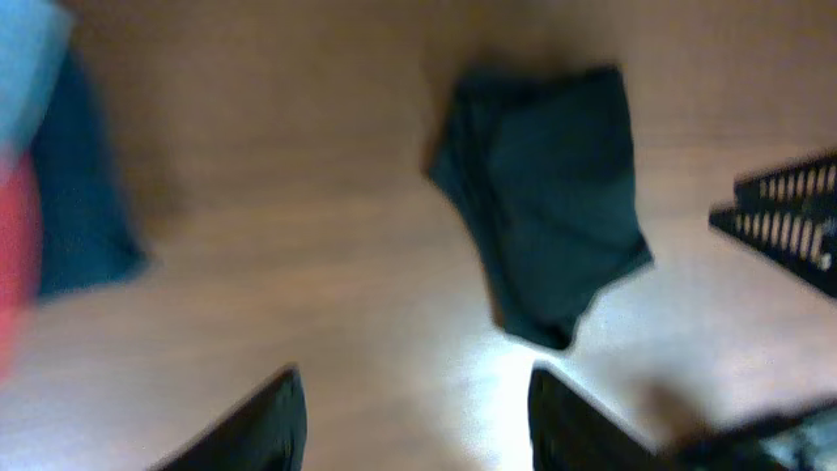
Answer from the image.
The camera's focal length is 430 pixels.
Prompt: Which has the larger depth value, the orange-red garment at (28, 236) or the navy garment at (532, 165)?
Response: navy garment

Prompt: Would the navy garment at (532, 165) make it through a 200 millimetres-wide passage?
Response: Yes

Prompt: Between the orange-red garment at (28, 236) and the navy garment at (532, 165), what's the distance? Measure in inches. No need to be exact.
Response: 12

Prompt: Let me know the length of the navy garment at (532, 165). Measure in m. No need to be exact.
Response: 0.23

